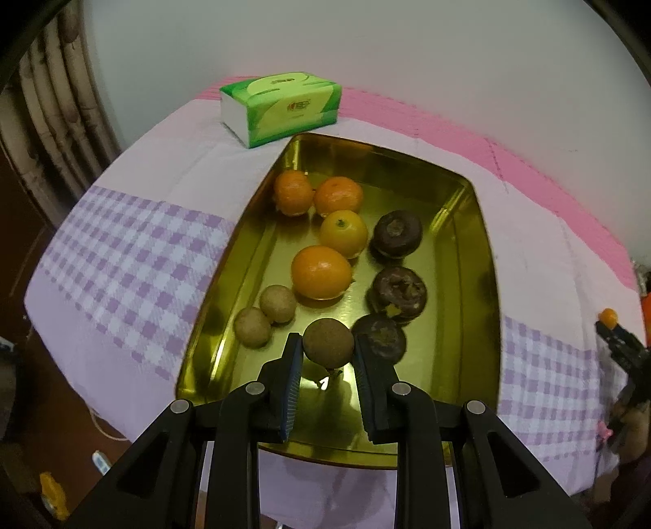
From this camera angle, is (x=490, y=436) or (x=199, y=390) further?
(x=199, y=390)

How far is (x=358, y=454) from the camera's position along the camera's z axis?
0.422 feet

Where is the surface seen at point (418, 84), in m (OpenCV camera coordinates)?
(0.170, -0.355, 0.340)

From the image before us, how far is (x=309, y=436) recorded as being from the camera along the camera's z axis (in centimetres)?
13.5

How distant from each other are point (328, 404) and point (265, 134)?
279 millimetres

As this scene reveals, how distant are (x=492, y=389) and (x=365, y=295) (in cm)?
11.3

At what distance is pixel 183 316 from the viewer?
16.2 centimetres

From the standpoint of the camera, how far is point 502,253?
8.87 inches

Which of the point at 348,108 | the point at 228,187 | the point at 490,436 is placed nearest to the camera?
the point at 490,436

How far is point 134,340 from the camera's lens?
14.7 cm

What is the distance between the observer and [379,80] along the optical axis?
1.183 feet

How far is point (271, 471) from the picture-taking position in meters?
0.12

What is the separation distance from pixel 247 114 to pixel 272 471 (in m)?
0.32

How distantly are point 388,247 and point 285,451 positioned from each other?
5.95 inches

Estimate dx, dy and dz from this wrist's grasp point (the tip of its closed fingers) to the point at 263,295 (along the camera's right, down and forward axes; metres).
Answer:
(-0.040, -0.023, 0.026)

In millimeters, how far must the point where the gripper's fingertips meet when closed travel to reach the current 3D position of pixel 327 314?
45

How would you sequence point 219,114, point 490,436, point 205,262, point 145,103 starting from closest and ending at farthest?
1. point 490,436
2. point 205,262
3. point 219,114
4. point 145,103

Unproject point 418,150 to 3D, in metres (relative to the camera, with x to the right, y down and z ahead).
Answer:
(0.125, -0.172, 0.296)

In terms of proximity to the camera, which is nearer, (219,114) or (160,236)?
(160,236)

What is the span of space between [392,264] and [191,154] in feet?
0.87

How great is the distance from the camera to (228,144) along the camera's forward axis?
0.856ft

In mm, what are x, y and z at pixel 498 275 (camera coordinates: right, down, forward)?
(173, 0, 210)

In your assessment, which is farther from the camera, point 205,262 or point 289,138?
point 289,138

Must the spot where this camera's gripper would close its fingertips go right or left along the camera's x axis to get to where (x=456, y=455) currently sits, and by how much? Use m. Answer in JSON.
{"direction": "right", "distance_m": 0.040}

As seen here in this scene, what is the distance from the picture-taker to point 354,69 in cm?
35.4

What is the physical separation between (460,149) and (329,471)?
438 mm

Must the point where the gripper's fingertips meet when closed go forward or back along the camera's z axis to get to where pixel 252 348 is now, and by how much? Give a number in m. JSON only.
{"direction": "forward", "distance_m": 0.027}
